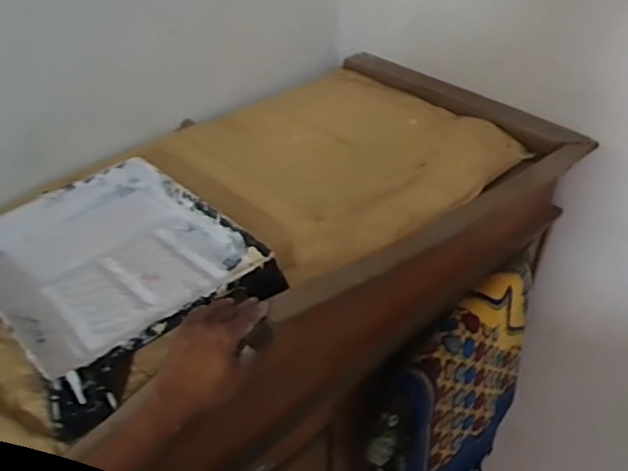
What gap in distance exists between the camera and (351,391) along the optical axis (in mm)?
881

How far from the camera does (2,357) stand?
27.62 inches

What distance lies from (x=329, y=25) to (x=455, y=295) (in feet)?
2.273

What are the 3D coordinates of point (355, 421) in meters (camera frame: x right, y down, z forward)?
(0.065, 0.289, 0.951)

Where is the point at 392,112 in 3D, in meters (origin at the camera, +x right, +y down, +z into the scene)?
(0.158, -0.245, 1.222)

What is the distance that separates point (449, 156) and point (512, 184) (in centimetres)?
17.4

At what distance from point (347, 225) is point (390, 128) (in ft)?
1.212

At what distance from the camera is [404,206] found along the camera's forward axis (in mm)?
944

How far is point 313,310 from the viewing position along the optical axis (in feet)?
2.260

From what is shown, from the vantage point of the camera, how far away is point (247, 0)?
1.177 meters

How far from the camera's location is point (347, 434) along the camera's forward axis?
96.6 cm

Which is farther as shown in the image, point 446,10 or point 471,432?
point 446,10

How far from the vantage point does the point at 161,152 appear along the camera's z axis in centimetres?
114.1

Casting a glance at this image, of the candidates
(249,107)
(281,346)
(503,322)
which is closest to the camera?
(281,346)

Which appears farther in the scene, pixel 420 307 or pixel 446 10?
pixel 446 10

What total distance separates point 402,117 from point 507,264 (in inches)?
13.97

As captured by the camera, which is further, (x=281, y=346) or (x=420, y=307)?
(x=420, y=307)

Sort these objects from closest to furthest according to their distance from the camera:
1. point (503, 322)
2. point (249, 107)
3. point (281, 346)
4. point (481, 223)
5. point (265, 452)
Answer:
point (281, 346), point (265, 452), point (481, 223), point (503, 322), point (249, 107)

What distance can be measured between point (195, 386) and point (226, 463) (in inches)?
7.61

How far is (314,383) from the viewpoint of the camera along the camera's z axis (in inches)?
30.28

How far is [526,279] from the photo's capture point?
1.085 m

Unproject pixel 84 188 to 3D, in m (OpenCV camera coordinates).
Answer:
(-0.339, -0.069, 0.900)

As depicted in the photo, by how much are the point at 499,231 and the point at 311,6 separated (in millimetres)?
645
